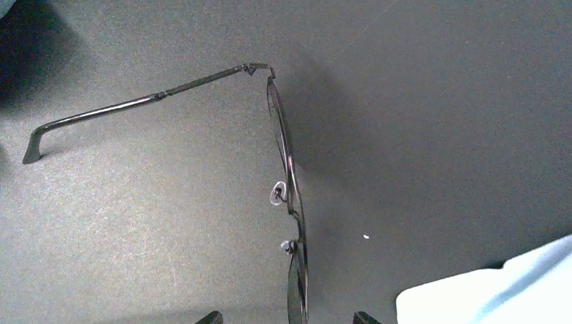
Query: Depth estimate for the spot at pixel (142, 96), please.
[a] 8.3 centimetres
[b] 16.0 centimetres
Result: b
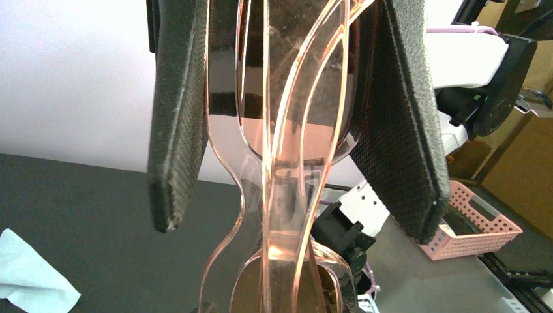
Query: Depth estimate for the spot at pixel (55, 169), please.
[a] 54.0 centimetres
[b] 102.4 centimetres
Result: a
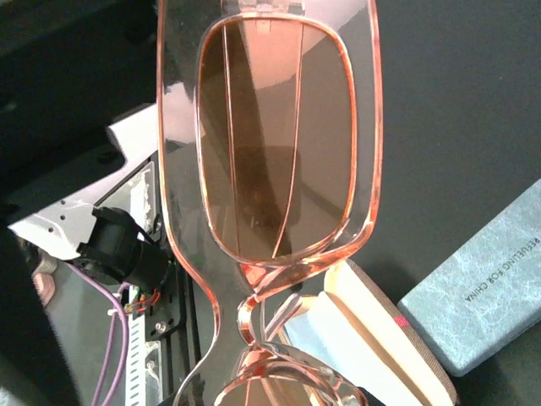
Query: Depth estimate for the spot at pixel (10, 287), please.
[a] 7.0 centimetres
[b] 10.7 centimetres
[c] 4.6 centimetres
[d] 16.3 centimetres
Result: b
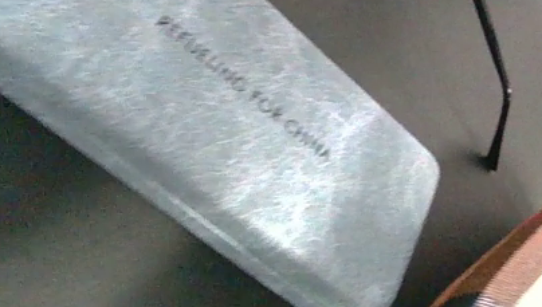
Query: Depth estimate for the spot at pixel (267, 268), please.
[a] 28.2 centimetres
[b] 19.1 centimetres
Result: b
